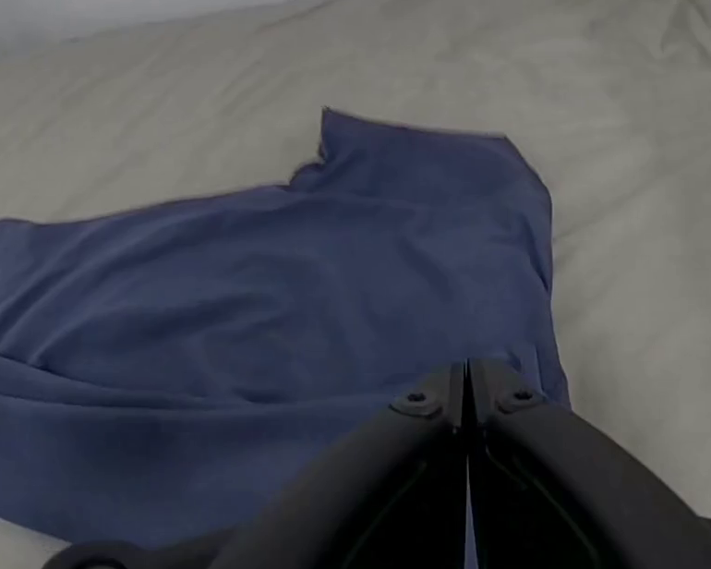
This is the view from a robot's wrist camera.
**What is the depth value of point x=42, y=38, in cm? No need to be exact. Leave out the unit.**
119

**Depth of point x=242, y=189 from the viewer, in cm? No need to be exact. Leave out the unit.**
49

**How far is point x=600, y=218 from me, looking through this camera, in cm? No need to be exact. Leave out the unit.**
37

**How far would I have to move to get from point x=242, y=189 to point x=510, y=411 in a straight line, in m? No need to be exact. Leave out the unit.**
0.43

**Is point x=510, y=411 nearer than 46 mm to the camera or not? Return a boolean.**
false

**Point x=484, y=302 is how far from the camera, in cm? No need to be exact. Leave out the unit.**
34

